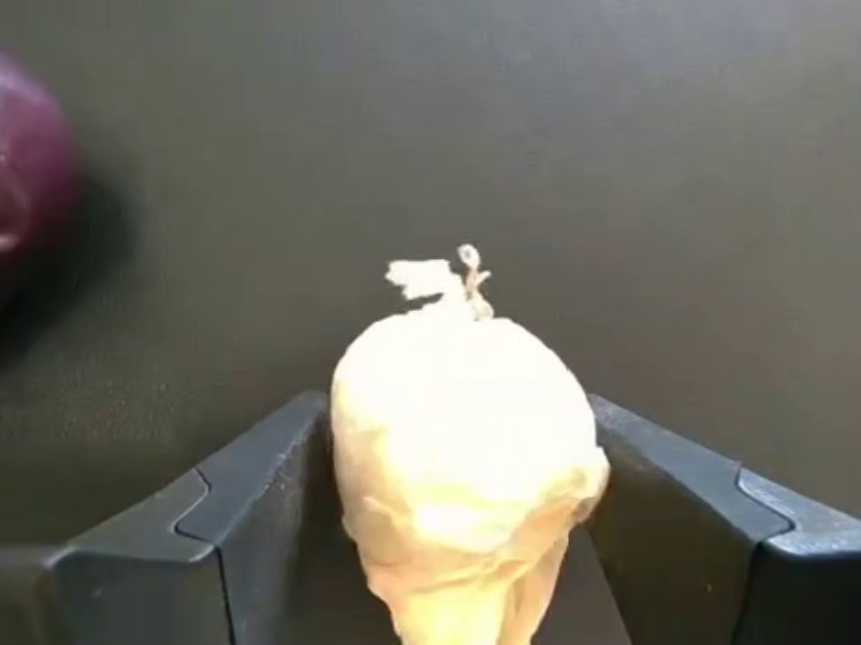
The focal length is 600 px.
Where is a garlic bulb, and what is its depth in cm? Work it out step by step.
Position in the image: (461, 465)
Endpoints: (338, 487), (594, 428)
Span in pixels = sqrt((594 - 338)^2 + (487 - 428)^2) = 263 px
Actual span: about 4.0 cm
Distance from the camera = focal length * actual span / span in pixels = 600 * 4.0 / 263 = 9.1 cm
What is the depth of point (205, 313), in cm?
10.9
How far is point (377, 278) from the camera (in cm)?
11.5
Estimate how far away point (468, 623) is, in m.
0.086
